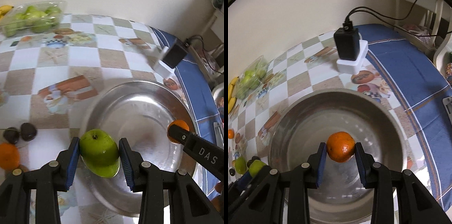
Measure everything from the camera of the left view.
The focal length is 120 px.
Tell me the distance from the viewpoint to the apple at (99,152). 9.9 cm
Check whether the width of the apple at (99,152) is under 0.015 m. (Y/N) N
